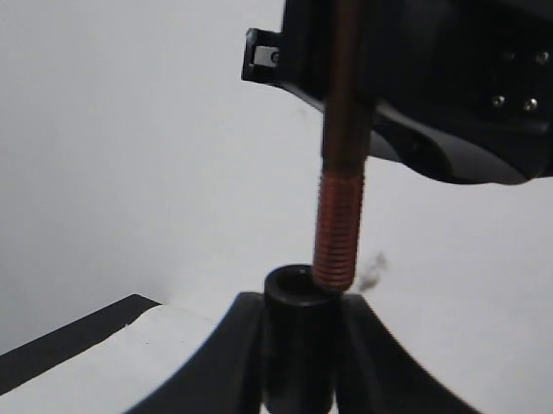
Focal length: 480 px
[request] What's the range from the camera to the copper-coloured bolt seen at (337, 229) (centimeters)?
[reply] 9.6 centimeters or so.
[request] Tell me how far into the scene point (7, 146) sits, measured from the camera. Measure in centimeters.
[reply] Roughly 96.8 centimeters from the viewpoint.
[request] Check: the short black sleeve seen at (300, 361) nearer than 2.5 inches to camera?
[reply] No.
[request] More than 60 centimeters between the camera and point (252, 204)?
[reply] Yes.
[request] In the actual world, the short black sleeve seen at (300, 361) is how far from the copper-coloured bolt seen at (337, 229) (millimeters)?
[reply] Roughly 31 millimeters in a straight line.
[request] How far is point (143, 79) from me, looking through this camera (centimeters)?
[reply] I'd estimate 81.3 centimeters.
